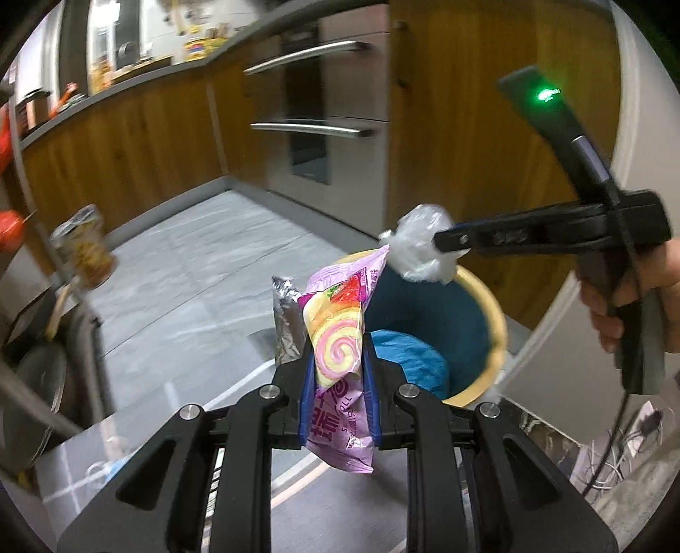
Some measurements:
Which is farther away in this picture, the surface at 345,444 or the bin at 493,314?
=> the bin at 493,314
Report the point-to-point distance between the surface at 138,183 and the wrapper at 337,340.
=> 1.374 m
Depth reading at the surface at 384,446?
=> 0.065 m
What depth would a depth sensor at the camera report for the surface at 256,223?
=> 1.028 m
What's the camera depth reading for the wrapper at 337,340?
=> 0.101 m
